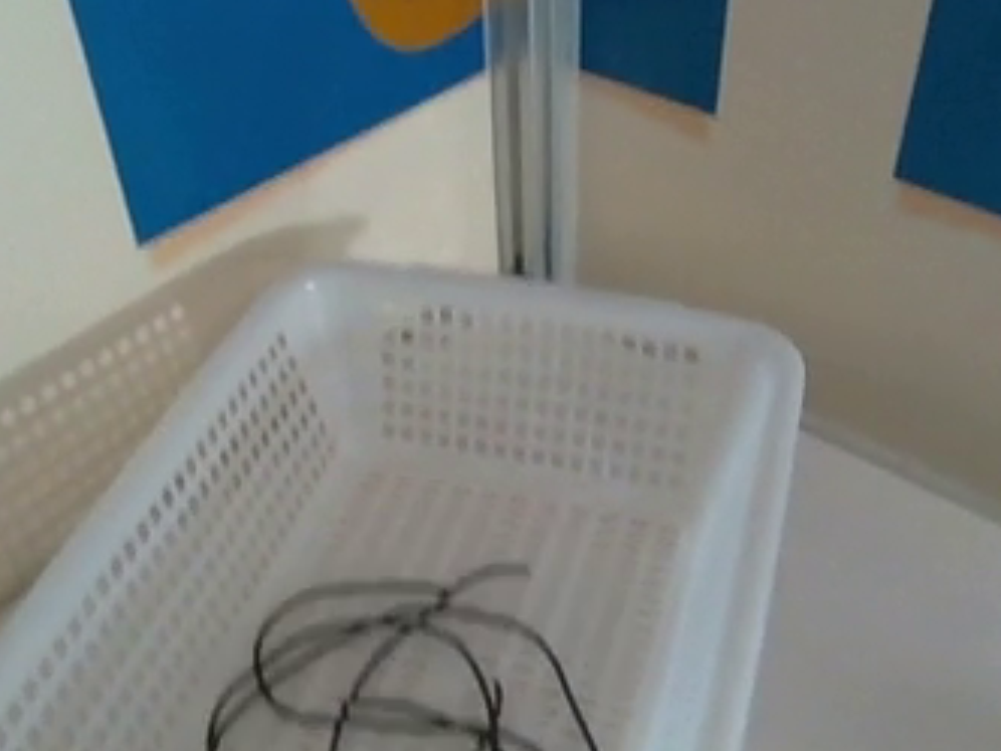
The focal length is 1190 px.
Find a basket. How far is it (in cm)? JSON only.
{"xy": [390, 426], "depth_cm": 63.5}
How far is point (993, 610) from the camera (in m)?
0.571
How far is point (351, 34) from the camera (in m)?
0.619
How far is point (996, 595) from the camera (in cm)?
57.8
